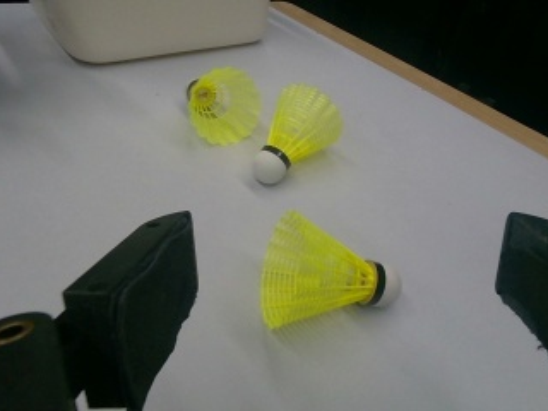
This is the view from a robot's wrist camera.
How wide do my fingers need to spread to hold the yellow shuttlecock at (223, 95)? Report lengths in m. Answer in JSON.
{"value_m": 0.06}
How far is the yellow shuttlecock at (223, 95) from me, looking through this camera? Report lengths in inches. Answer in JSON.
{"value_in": 12}
